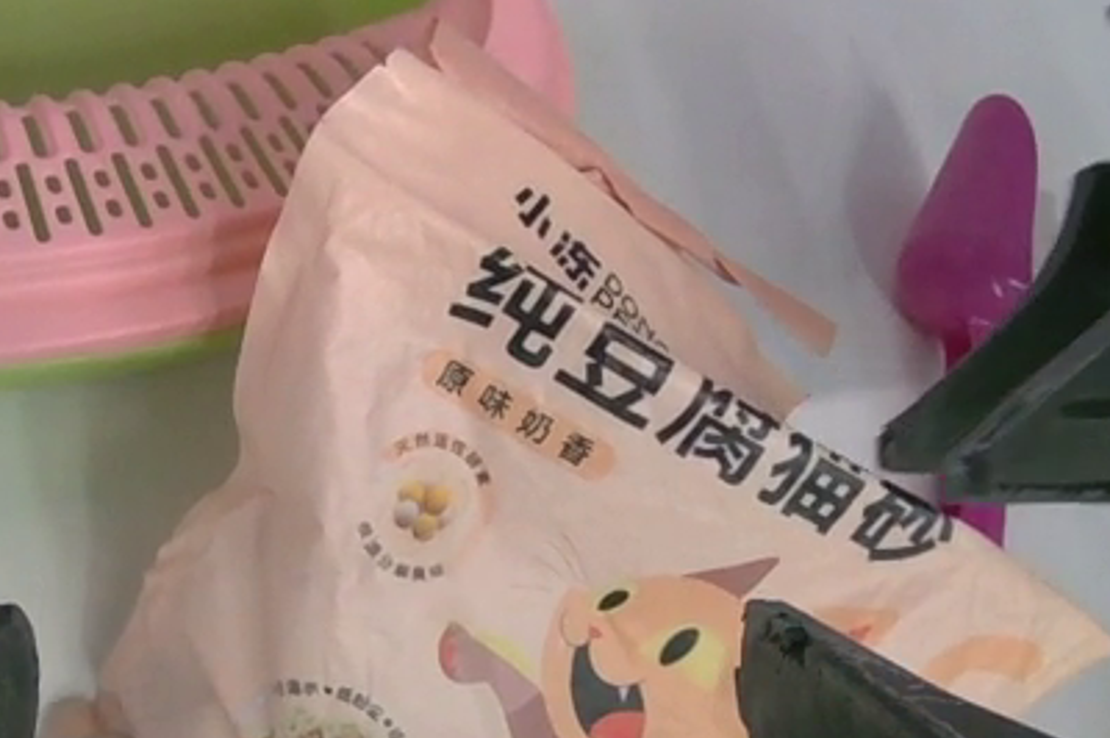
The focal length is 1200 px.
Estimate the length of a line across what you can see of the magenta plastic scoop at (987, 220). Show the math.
Actual size ~ 10.5 cm
Opposite edges: (932, 333), (1032, 132)
Size in pixels = sqrt((1032 - 932)**2 + (333 - 132)**2) = 225 px
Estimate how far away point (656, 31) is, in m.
0.551
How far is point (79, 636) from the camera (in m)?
0.366
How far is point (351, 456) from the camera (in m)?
0.299
